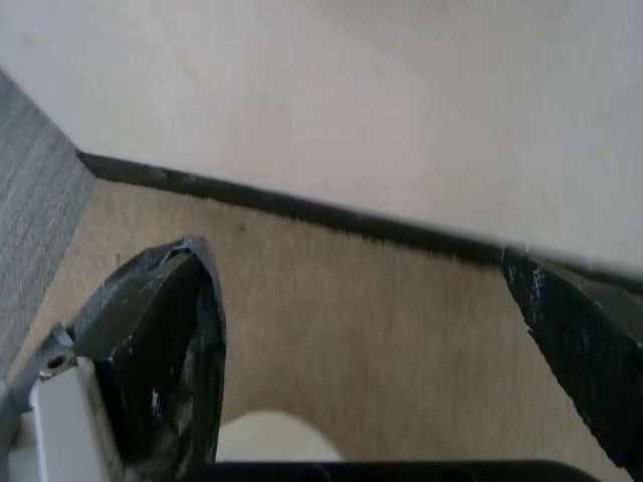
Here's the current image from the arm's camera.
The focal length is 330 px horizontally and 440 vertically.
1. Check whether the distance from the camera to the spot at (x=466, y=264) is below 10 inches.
No.
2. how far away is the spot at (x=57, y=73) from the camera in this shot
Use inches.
18.1 inches.
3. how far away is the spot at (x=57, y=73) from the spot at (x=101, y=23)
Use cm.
15.9 centimeters.
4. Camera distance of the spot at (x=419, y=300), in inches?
19.5 inches.
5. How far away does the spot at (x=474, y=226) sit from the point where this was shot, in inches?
17.0 inches.
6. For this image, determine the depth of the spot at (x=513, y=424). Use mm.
424 millimeters.
